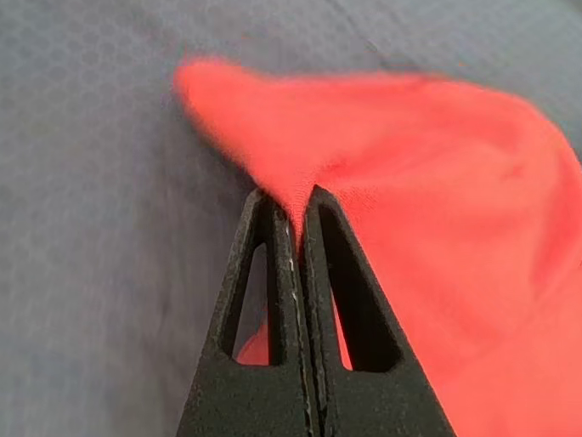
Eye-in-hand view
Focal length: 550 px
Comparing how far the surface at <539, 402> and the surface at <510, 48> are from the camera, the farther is the surface at <510, 48>.
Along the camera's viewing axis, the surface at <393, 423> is 78 mm out.
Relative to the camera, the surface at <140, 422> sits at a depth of 190 mm.
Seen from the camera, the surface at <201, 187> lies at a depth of 211 mm.
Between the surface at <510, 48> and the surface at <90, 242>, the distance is 210 mm.
